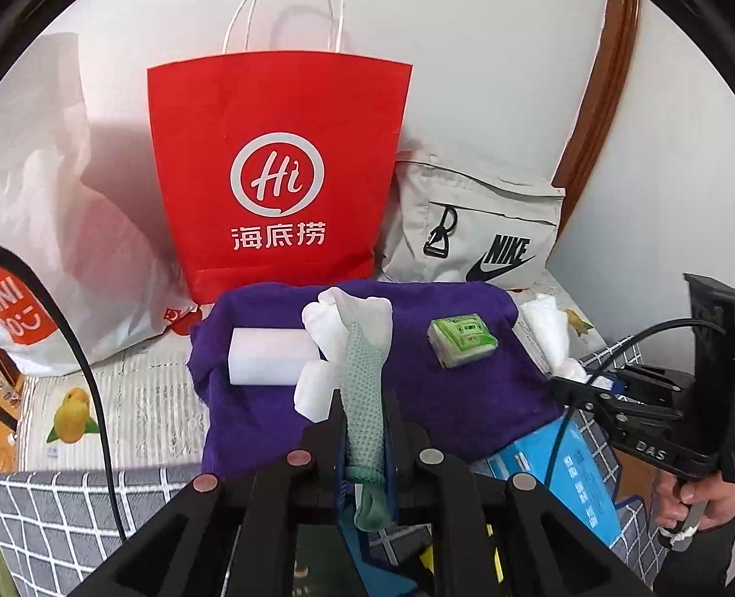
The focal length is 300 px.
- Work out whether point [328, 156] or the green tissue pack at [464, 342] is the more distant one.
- Ranking point [328, 156] and the green tissue pack at [464, 342] by depth, the farther comes out as the green tissue pack at [464, 342].
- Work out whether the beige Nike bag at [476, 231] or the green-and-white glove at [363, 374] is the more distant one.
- Ranking the beige Nike bag at [476, 231] and the green-and-white glove at [363, 374] by depth, the farther comes out as the beige Nike bag.
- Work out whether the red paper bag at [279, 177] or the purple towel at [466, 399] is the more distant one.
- Ranking the red paper bag at [279, 177] and the purple towel at [466, 399] by depth, the farther comes out as the purple towel.
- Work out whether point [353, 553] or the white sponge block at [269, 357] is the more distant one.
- Ranking point [353, 553] and the white sponge block at [269, 357] by depth, the farther comes out as the white sponge block at [269, 357].
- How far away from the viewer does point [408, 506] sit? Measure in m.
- Point [408, 506] sits 0.062 m from the camera.
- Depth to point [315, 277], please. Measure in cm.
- From the viewpoint of this photo, point [315, 277] is 34.3 cm away.
